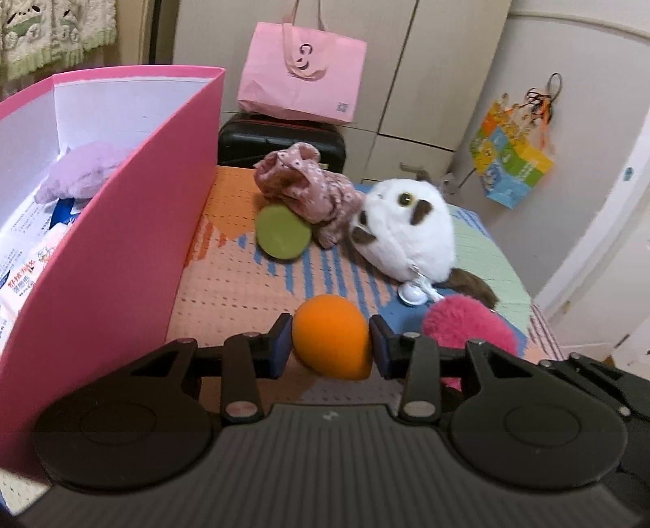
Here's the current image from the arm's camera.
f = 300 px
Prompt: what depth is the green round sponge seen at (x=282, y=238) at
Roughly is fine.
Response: 20 centimeters.

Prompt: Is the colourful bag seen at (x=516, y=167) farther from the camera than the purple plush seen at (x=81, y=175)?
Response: Yes.

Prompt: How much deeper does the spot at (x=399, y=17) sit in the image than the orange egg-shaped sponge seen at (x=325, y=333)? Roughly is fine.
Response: 57 centimeters.

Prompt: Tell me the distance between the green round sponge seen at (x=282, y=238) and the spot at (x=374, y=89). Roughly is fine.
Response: 86 centimeters.

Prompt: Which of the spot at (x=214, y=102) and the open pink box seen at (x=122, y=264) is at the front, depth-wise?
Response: The open pink box seen at (x=122, y=264).

